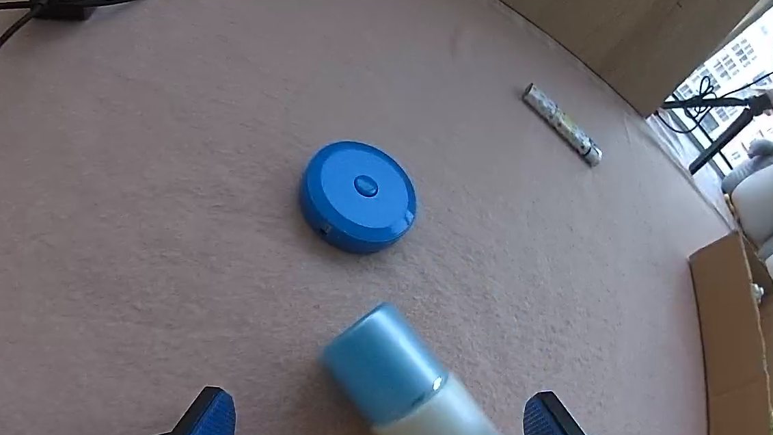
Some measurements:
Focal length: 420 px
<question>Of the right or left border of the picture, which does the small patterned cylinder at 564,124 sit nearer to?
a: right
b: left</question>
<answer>a</answer>
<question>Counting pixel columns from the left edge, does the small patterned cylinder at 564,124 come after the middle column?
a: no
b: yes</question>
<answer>b</answer>
